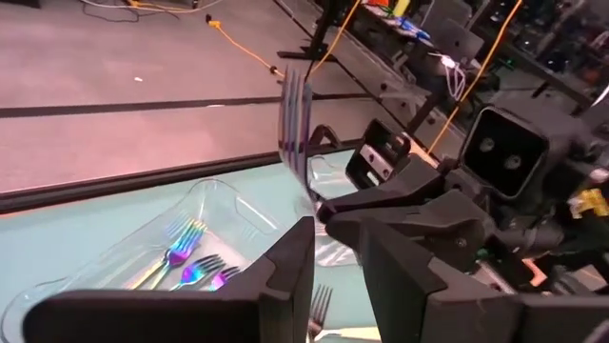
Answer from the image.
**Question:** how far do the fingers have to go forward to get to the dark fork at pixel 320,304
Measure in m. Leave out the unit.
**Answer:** 0.274

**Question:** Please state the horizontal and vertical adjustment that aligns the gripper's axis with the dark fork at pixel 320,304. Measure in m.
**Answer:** right 0.008, down 0.288

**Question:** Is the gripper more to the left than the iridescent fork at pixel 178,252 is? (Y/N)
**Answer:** N

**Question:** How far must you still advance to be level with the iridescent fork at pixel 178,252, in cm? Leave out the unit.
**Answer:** 26.8

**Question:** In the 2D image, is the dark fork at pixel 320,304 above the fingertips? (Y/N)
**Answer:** N

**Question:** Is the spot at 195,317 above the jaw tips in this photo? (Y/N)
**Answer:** N

